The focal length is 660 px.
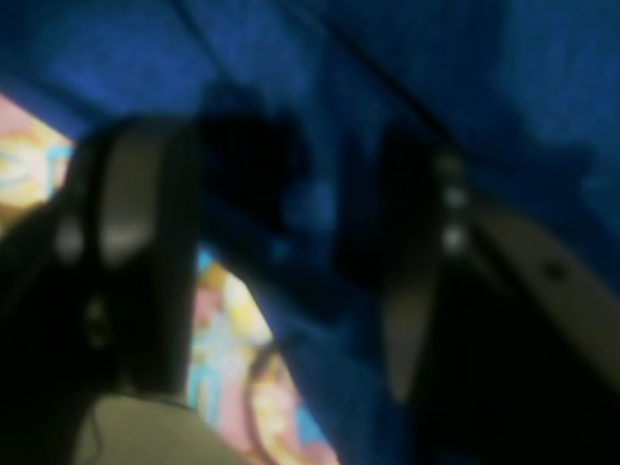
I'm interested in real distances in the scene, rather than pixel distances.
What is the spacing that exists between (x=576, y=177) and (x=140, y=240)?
0.110 meters

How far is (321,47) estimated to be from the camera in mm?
148

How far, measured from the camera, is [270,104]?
0.478 feet

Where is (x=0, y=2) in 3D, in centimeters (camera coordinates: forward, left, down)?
(13.9, 6.8, -5.1)

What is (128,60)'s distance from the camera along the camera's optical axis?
0.145 m

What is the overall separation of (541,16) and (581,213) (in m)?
0.047

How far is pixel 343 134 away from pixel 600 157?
0.060 meters

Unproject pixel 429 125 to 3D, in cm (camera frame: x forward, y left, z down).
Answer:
(15.5, -2.8, -2.5)

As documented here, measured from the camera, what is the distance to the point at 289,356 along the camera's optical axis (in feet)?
0.591

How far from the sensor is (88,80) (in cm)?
14.6

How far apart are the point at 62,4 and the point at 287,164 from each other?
0.061 m

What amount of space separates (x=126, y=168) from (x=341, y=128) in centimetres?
6.9

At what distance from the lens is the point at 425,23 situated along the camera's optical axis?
0.152 meters

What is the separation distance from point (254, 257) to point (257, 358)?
0.046m

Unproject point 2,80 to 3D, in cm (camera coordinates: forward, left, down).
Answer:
(14.4, 7.0, -3.5)

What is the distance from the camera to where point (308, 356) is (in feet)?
0.582

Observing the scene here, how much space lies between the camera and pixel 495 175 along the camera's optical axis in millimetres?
154

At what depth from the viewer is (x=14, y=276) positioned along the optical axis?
7.7 cm
